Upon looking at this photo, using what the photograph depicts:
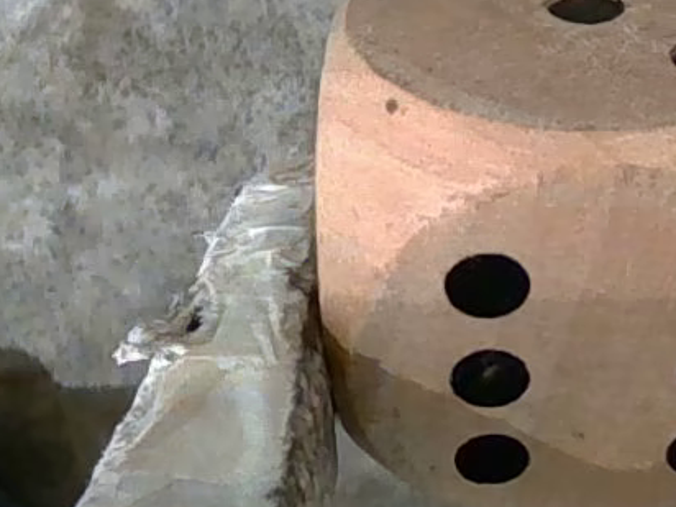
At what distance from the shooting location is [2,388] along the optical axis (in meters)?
0.58

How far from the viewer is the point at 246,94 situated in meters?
0.52

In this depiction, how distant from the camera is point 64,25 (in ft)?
1.76

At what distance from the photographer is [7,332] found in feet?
1.87

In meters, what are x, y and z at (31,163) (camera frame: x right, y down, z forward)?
(-0.151, -0.045, 0.552)

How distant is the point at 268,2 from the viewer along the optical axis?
51.4cm

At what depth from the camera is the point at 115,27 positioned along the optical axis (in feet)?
1.74

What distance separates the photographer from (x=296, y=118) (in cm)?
52.0

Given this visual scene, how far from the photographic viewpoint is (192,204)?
53.8 centimetres

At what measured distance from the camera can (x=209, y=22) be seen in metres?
0.52
